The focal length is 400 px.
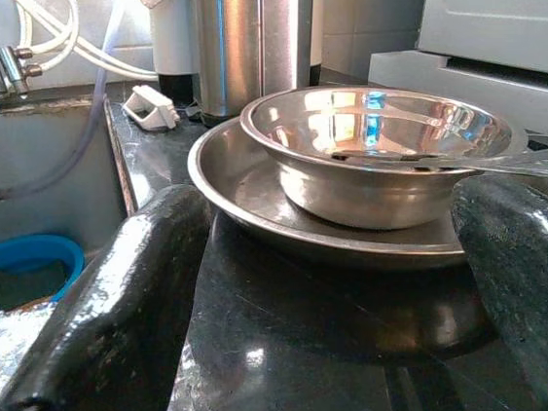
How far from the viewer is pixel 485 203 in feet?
0.28

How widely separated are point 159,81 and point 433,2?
34.9 centimetres

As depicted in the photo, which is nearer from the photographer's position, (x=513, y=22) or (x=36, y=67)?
(x=36, y=67)

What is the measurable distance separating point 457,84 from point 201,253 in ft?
1.48

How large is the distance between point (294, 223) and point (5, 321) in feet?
0.44

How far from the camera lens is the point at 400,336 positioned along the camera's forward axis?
5.84 inches

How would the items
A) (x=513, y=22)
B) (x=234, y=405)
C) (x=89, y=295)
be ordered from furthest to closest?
1. (x=513, y=22)
2. (x=234, y=405)
3. (x=89, y=295)

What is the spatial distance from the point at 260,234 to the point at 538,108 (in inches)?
13.68

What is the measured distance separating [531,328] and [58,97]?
531 millimetres

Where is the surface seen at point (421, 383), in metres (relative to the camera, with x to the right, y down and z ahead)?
(0.050, 0.059, 0.132)

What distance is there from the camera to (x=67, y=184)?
0.50m

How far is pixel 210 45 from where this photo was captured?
32.9 cm

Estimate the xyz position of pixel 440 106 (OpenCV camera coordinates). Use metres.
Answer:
(0.104, -0.062, 0.238)

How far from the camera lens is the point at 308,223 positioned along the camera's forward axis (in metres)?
0.21

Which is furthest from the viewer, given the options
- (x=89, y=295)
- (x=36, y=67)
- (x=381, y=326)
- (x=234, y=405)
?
(x=36, y=67)

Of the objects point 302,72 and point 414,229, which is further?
point 302,72

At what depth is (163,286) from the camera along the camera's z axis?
6.6cm

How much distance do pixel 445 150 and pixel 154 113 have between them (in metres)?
0.25

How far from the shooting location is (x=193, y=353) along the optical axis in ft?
0.45

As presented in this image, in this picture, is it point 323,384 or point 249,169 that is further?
point 249,169

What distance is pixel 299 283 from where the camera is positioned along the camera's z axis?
0.565ft

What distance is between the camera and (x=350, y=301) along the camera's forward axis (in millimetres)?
164

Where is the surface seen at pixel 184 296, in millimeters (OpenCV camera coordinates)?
(-18, 18, 77)
